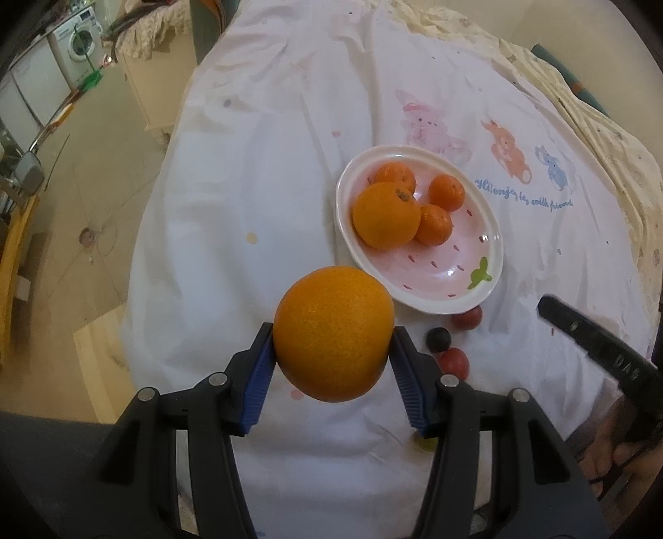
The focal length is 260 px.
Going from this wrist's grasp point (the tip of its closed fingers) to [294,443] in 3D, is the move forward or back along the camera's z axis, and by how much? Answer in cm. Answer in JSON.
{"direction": "forward", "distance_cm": 2.7}

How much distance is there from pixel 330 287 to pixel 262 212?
0.439ft

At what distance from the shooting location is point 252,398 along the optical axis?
0.074m

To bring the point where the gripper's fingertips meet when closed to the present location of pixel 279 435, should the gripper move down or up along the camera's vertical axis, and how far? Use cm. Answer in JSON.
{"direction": "down", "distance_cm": 9.1}

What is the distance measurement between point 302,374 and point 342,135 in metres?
0.271

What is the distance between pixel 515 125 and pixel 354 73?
0.367 metres

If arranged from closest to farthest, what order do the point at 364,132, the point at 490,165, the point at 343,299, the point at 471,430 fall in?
the point at 471,430 < the point at 343,299 < the point at 364,132 < the point at 490,165

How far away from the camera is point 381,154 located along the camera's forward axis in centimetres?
26.3

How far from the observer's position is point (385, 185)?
0.215 m

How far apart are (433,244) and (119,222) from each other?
1.003 m

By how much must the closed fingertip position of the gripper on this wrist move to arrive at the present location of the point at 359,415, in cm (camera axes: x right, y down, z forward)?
(2.1, 8.4, 4.8)

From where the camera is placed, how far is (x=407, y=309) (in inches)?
8.84

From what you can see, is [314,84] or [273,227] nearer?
[273,227]

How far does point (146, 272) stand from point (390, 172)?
0.262 metres

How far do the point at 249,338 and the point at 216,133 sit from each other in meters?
0.212

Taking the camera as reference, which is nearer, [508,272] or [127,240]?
[508,272]

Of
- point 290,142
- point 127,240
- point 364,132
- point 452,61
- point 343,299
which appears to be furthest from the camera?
point 127,240

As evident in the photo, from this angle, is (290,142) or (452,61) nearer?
(290,142)

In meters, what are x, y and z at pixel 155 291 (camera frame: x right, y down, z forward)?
(-0.155, 0.022, 0.183)

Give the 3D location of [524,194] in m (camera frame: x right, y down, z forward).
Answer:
(0.310, -0.117, 0.317)

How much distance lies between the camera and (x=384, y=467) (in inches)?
6.31

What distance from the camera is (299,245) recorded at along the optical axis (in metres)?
0.216

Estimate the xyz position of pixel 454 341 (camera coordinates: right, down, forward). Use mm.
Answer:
(121, 75, 226)

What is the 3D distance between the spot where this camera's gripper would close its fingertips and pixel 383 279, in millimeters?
96

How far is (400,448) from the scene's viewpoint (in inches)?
6.68

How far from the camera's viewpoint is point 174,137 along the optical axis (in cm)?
24.6

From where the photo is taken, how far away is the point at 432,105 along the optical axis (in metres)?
0.348
